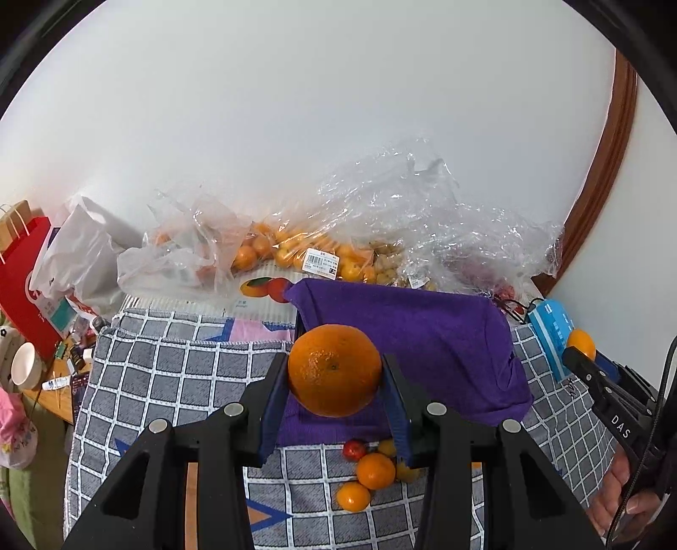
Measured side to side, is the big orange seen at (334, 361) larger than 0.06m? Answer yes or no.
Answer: No.
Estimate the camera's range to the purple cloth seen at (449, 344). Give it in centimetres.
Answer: About 35.5cm from the camera.
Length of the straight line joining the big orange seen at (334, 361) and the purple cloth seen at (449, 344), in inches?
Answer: I'd say 12.3in.
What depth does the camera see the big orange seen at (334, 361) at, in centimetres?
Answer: It's about 9.8cm away.
